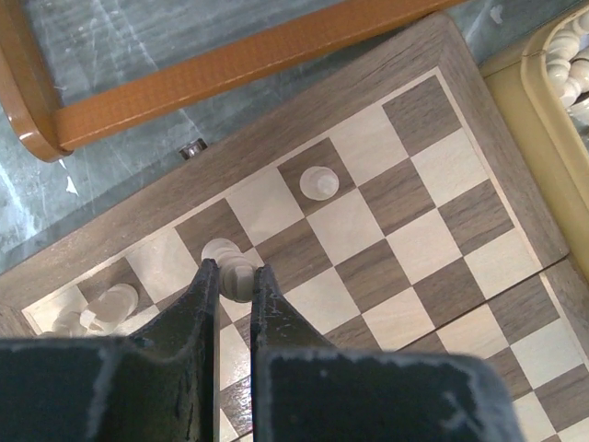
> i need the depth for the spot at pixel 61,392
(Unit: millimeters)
30 millimeters
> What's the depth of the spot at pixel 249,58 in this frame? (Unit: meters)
0.197 meters
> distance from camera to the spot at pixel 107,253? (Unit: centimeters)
20.1 centimeters
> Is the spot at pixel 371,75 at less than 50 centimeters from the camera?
Yep
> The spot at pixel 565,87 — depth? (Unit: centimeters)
21.6 centimeters
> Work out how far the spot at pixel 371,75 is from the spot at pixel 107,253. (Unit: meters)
0.164 meters
